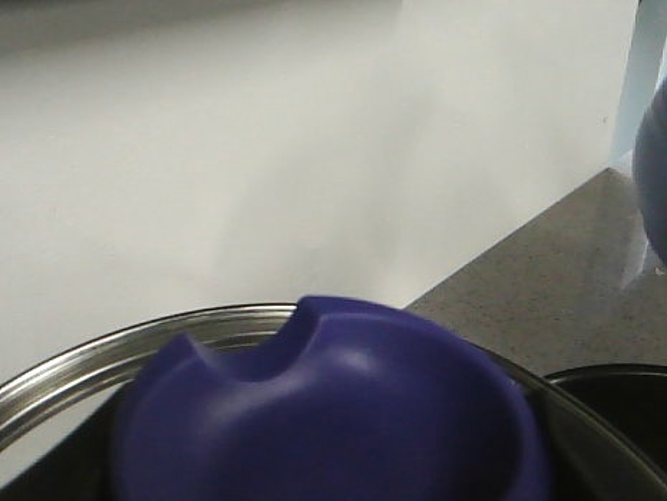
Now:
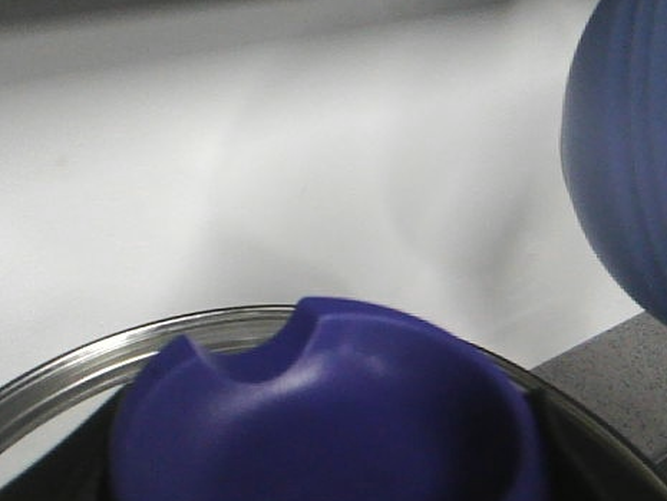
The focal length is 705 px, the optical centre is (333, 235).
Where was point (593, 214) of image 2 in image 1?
moved
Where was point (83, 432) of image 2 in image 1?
on the gripper
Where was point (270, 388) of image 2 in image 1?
moved
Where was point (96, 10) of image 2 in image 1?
out of view
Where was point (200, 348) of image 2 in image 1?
on the gripper
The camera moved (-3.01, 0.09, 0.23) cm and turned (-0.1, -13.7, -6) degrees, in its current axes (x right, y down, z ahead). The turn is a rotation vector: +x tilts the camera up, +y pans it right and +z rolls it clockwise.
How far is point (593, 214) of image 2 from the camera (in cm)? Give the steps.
Same point in image 1: it moved, so can't triangulate
Depth by eye ≈ 21.6 cm
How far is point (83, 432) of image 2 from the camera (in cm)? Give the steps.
Same point in image 1: it moves with the camera, so can't triangulate
Depth by eye ≈ 8.9 cm
